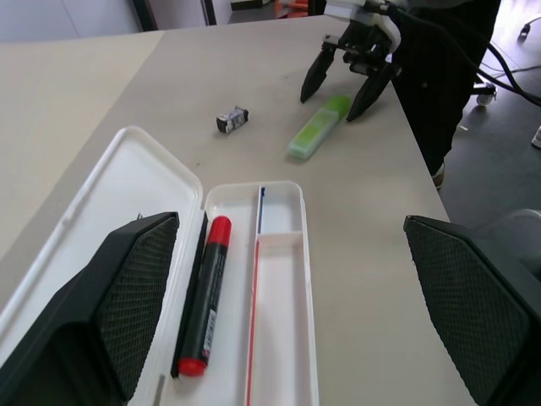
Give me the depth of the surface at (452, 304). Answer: 3.0 inches from the camera.
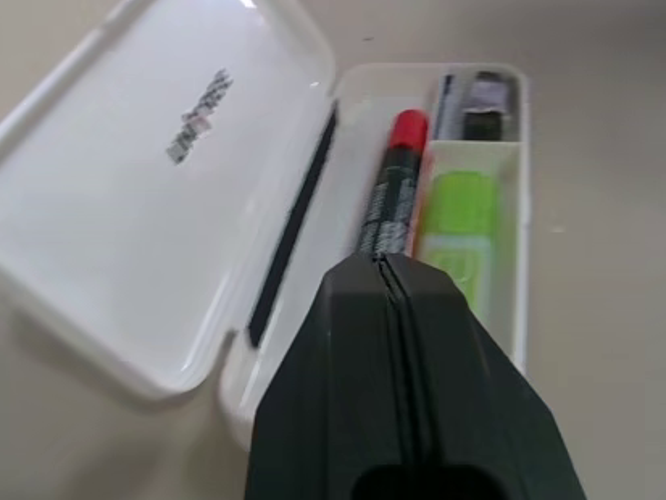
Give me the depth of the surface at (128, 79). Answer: 7.7 inches from the camera.
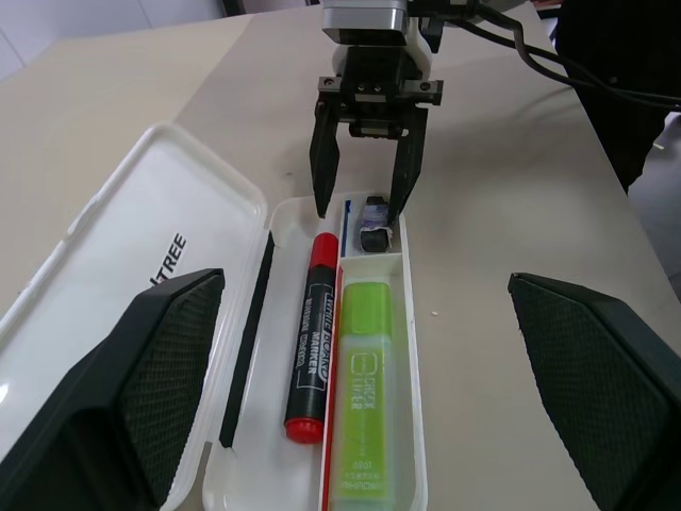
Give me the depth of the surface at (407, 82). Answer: 9.7 inches from the camera.
